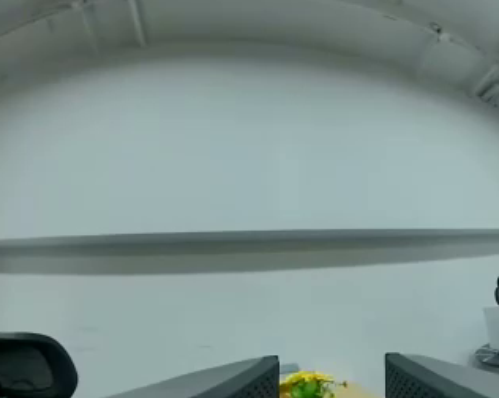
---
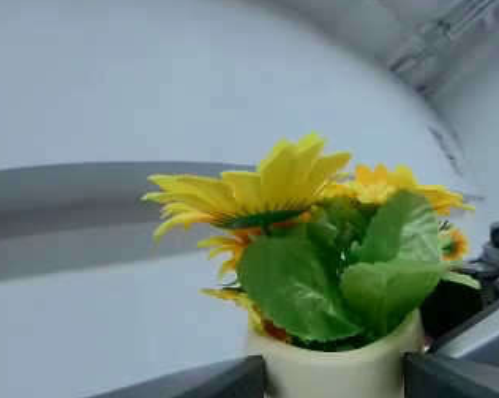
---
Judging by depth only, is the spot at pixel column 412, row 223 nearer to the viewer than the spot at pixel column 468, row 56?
yes
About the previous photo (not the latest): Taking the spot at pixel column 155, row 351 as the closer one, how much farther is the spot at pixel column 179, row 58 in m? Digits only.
0.79
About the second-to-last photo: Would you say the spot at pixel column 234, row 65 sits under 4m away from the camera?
yes
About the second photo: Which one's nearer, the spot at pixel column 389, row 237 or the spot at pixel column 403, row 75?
spot at pixel column 389, row 237
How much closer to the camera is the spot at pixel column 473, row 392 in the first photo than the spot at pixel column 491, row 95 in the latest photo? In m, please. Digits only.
1.74
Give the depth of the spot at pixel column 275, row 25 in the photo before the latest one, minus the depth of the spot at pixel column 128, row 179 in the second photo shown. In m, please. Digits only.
1.25
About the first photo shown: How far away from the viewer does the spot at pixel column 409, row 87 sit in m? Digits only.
1.72
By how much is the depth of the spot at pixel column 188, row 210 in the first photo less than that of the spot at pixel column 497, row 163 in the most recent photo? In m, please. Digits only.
0.51
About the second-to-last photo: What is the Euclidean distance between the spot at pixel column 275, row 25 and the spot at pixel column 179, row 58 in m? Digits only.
0.79
